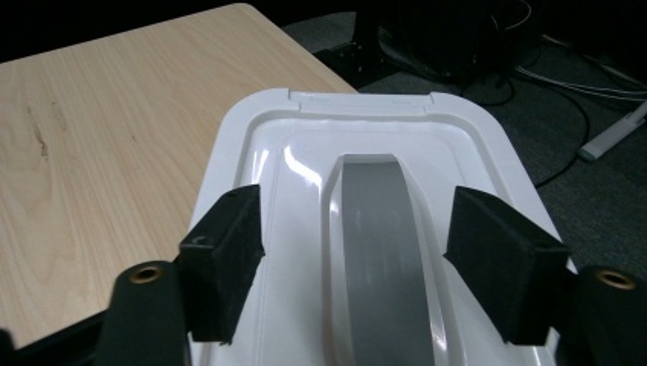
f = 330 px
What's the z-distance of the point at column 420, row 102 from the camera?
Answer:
0.211 m
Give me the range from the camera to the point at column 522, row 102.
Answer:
1.565 m
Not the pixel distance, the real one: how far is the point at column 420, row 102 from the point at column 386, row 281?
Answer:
0.138 m
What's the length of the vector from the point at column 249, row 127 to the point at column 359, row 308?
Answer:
0.123 m
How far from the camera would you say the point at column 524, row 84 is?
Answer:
1.658 m
